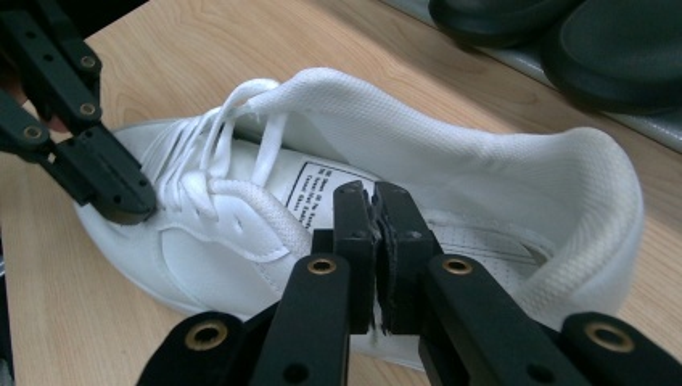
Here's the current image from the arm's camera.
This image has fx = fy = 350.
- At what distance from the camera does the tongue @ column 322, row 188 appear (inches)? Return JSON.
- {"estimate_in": 5.6}
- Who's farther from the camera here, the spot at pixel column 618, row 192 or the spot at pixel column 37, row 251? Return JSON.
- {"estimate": "spot at pixel column 37, row 251"}
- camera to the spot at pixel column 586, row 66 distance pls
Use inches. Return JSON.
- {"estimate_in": 7.1}
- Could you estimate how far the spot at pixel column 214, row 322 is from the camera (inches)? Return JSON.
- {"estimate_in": 2.3}
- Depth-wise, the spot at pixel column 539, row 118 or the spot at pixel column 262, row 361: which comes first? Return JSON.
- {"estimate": "spot at pixel column 262, row 361"}
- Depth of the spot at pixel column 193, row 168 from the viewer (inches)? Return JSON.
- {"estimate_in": 5.6}
